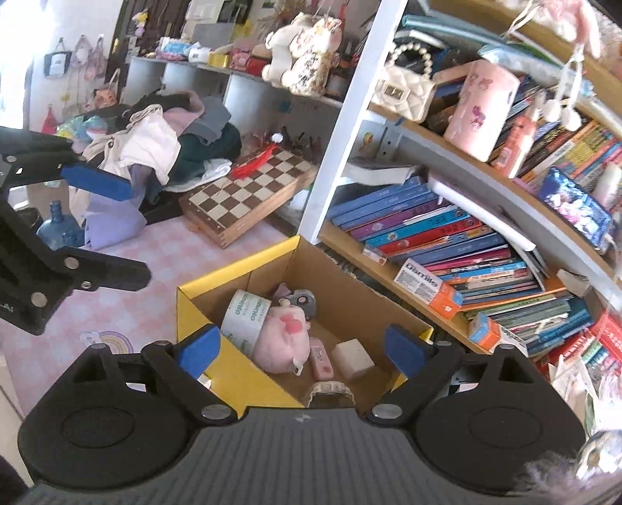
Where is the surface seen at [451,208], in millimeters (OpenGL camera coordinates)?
(294, 97, -505)

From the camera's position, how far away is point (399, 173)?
50.8 centimetres

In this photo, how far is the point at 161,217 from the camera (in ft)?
1.795

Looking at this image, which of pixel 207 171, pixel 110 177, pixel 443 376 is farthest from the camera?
pixel 207 171

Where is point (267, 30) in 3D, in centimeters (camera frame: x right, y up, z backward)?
(-10.6, 72.5, -71.2)

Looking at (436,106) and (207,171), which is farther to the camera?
(207,171)

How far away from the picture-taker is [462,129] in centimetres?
37.4

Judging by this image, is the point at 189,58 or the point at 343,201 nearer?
the point at 343,201

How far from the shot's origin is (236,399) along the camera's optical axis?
282 millimetres

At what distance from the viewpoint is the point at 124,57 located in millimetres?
1422

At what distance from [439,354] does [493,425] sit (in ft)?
0.138

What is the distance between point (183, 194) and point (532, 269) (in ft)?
2.373

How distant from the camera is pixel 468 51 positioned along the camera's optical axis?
347mm

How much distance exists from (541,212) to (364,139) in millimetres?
418

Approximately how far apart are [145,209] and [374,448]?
1.929 feet

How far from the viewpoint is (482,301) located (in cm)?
51.1

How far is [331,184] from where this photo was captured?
21.55 inches

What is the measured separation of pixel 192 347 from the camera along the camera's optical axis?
10.5 centimetres

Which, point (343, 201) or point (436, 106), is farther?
point (343, 201)

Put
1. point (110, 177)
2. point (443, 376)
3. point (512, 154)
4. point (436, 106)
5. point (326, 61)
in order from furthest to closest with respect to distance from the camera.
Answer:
point (326, 61)
point (436, 106)
point (512, 154)
point (110, 177)
point (443, 376)

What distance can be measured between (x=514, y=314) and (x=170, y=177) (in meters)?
0.767

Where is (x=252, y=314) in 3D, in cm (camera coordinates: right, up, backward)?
(-5.6, -6.5, -33.0)

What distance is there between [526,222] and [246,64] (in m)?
0.797
